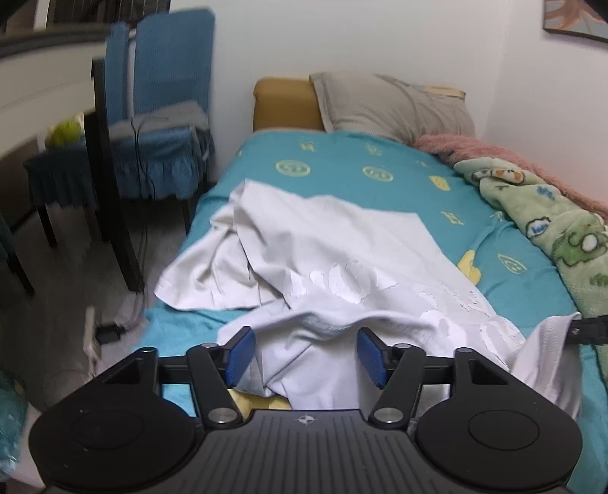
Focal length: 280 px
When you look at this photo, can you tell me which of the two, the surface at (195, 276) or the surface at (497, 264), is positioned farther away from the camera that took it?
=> surface at (497, 264)
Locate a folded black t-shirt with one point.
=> no folded black t-shirt in view
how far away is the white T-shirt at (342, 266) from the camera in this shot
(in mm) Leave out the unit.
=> 249
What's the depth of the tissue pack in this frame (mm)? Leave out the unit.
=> not in frame
